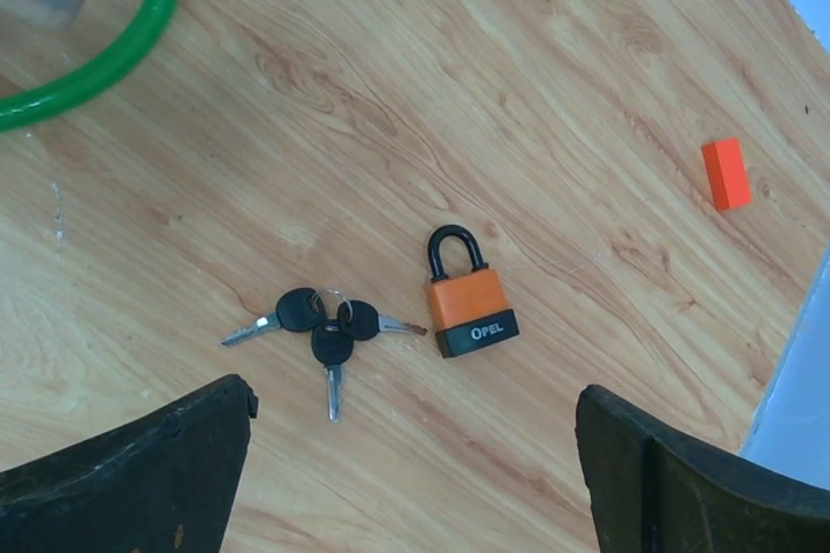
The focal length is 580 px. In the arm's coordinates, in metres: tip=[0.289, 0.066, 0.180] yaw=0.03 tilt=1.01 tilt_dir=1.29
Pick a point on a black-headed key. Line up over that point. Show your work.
Black-headed key: at (362, 322)
Going straight down, the gripper lands at: (287, 373)
Offset right in the image ≈ 0.038 m
Offset up in the image ≈ 0.027 m
Image right, in the arm's axes = (cos(yaw), sin(yaw)) = (cos(0.03), sin(0.03)) = (1.000, 0.030)
Image up, in the arm's axes = (-sin(yaw), cos(yaw)) = (-0.030, 1.000)
Move = offset right × image right + offset up × image up = 0.038 × (1.000, 0.030) + 0.027 × (-0.030, 1.000) = (0.037, 0.028) m
New position = tip + move = (0.289, 0.066) + (0.037, 0.028) = (0.326, 0.094) m
Length of the move = √(0.037² + 0.028²) = 0.046 m
Lined up before the move (within 0.02 m)? 0.046 ≥ 0.02, so no
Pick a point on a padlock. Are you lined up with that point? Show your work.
Padlock: at (474, 316)
Going straight down, the gripper lands at: (287, 373)
Offset right in the image ≈ 0.098 m
Offset up in the image ≈ 0.030 m
Image right, in the arm's axes = (cos(yaw), sin(yaw)) = (cos(0.03), sin(0.03)) = (1.000, 0.030)
Image up, in the arm's axes = (-sin(yaw), cos(yaw)) = (-0.030, 1.000)
Move = offset right × image right + offset up × image up = 0.098 × (1.000, 0.030) + 0.030 × (-0.030, 1.000) = (0.097, 0.033) m
New position = tip + move = (0.289, 0.066) + (0.097, 0.033) = (0.386, 0.099) m
Length of the move = √(0.097² + 0.033²) = 0.102 m
Lined up (within 0.02 m)? 0.102 ≥ 0.02, so no
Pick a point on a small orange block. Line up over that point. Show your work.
Small orange block: at (719, 151)
Going straight down, the gripper lands at: (287, 373)
Offset right in the image ≈ 0.305 m
Offset up in the image ≈ 0.156 m
Image right, in the arm's axes = (cos(yaw), sin(yaw)) = (cos(0.03), sin(0.03)) = (1.000, 0.030)
Image up, in the arm's axes = (-sin(yaw), cos(yaw)) = (-0.030, 1.000)
Move = offset right × image right + offset up × image up = 0.305 × (1.000, 0.030) + 0.156 × (-0.030, 1.000) = (0.300, 0.165) m
New position = tip + move = (0.289, 0.066) + (0.300, 0.165) = (0.589, 0.231) m
Length of the move = √(0.300² + 0.165²) = 0.342 m
Lined up before the move (within 0.02 m)? 0.342 ≥ 0.02, so no
